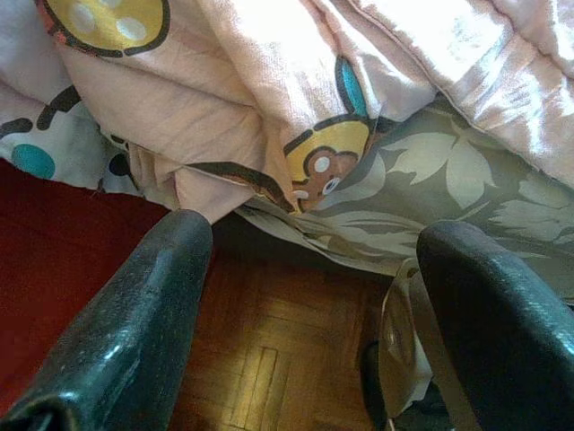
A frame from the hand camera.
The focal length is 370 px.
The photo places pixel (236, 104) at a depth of 211 mm.
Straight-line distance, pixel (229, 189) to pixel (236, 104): 60 mm.
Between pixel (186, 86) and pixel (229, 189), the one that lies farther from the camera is pixel (229, 189).
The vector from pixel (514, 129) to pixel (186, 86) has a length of 192 mm.
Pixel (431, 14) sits 192 mm from the camera.
